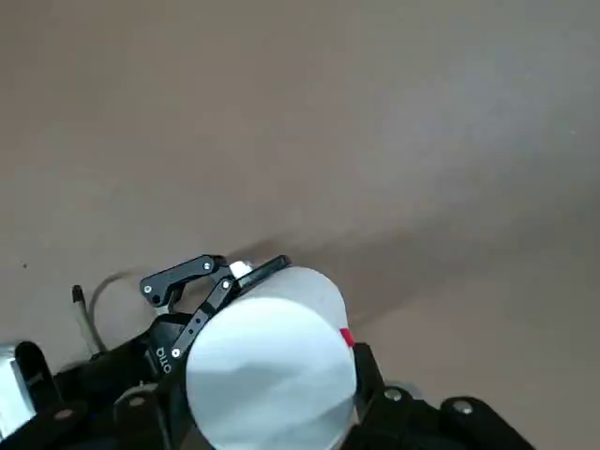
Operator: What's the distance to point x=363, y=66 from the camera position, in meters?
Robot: 0.322
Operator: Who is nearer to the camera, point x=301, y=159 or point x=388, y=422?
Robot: point x=388, y=422
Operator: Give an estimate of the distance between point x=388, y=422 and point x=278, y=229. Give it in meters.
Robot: 0.243
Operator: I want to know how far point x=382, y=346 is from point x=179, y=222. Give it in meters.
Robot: 0.212
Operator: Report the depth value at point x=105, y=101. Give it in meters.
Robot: 0.343
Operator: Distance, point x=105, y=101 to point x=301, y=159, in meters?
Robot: 0.196
